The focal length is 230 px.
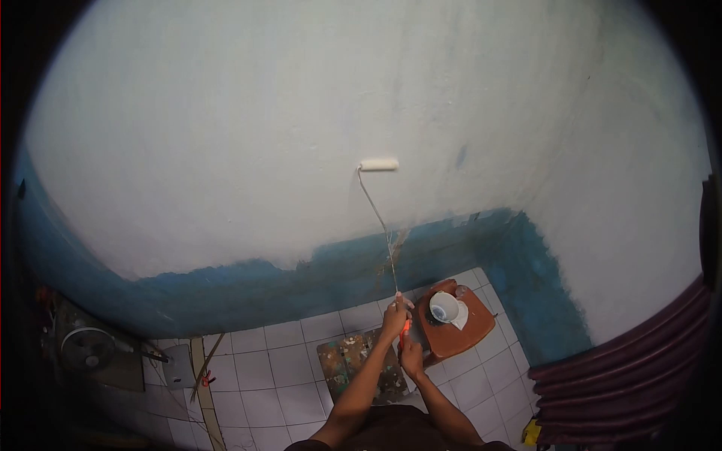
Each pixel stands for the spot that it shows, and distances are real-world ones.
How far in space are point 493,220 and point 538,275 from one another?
0.549m

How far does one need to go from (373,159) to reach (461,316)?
41.72 inches

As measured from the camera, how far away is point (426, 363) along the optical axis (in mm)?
1168

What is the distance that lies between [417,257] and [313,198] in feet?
2.551

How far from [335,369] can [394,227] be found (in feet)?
2.072

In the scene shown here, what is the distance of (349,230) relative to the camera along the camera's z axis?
886 mm

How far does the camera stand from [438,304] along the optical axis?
128.2 centimetres

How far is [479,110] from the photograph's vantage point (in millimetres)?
576

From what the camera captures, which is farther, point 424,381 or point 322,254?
point 322,254

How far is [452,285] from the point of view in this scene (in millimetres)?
1355

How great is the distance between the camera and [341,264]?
1.097 metres

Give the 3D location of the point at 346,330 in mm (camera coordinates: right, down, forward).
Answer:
(-130, 689, 1536)

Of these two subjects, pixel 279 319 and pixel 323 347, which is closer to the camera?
pixel 323 347

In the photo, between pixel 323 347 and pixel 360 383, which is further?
pixel 323 347

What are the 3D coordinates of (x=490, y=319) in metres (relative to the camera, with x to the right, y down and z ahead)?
(0.764, 0.527, 1.196)

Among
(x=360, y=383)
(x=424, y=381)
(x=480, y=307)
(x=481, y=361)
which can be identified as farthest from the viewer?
(x=481, y=361)

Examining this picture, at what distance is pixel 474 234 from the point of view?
129.1 cm

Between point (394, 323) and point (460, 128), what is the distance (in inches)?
23.67

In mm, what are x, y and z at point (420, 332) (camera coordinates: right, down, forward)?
(343, 617, 1314)

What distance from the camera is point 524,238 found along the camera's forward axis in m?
1.315

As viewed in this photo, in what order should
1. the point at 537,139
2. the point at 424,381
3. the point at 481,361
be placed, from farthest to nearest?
the point at 481,361, the point at 537,139, the point at 424,381

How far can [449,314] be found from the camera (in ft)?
3.882

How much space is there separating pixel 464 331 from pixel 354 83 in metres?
1.293
